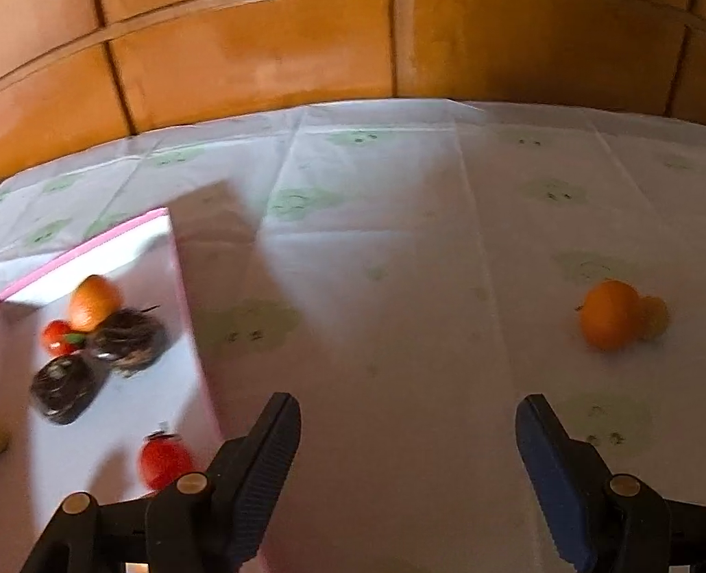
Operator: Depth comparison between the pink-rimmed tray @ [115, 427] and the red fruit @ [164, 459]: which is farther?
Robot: The pink-rimmed tray.
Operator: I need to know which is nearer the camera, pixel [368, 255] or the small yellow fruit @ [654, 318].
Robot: The small yellow fruit @ [654, 318].
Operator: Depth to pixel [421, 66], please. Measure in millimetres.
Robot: 449 mm.
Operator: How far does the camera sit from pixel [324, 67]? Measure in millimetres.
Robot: 456 mm.
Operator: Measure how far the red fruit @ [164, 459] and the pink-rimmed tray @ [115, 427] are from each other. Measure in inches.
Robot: 2.4 in.
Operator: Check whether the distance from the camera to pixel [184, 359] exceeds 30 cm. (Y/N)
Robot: N.
